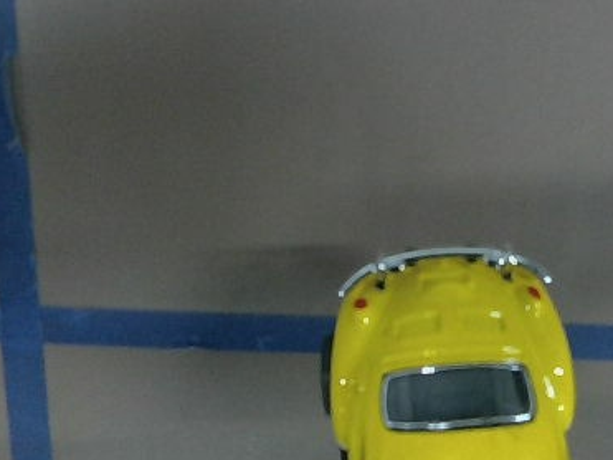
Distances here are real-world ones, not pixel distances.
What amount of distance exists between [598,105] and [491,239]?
0.041 m

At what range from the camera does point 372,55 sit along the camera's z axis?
175mm

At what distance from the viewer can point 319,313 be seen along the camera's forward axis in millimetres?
193

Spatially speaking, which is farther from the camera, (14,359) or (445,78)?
(14,359)

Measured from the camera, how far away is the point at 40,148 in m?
0.186

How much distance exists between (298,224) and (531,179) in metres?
0.057

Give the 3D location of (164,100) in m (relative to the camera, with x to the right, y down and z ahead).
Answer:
(-0.032, -0.030, 0.182)

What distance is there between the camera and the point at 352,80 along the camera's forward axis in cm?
17.7

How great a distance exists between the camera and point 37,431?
0.679ft

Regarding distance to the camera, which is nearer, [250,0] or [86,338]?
[250,0]

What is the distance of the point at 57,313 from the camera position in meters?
0.198

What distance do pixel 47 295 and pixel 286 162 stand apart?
68 mm

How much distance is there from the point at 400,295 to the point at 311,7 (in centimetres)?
7.1

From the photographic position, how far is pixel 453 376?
0.132 metres

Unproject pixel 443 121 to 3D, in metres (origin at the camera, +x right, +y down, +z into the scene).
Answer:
(0.032, -0.025, 0.178)

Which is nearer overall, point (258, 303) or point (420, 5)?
point (420, 5)

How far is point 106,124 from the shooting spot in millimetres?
184

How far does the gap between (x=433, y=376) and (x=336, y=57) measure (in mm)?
80

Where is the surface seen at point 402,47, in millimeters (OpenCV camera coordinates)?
(22, -42, 174)

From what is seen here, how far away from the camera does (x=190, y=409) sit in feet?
0.666

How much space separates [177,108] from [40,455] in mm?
100
